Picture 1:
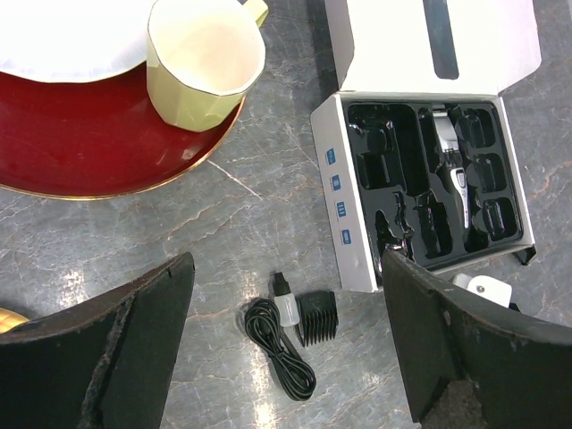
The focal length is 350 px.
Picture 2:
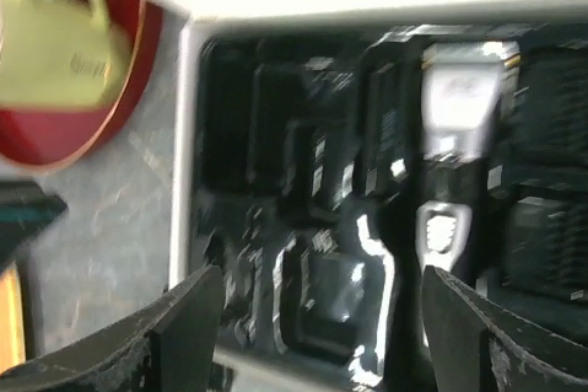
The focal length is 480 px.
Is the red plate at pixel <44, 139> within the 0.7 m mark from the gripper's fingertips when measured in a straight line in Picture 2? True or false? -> true
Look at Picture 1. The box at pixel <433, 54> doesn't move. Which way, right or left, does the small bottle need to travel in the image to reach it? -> right
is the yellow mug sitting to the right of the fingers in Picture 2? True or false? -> false
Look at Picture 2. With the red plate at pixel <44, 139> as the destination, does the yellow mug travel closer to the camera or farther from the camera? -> farther
